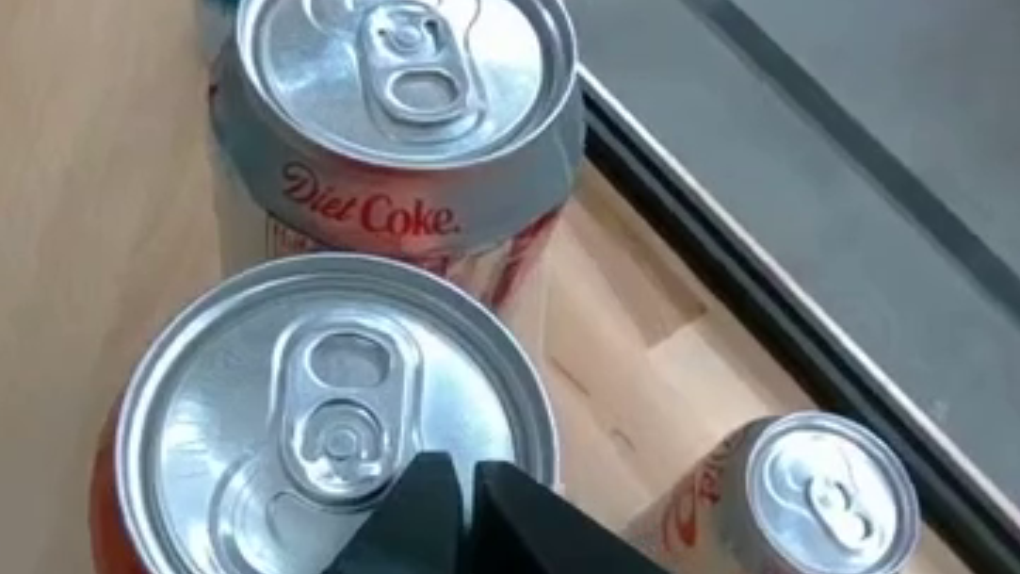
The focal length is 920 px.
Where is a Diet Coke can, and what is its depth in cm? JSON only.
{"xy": [396, 108], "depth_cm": 13.7}
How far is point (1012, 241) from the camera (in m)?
1.587
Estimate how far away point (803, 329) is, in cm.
43.3
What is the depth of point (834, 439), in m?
0.288
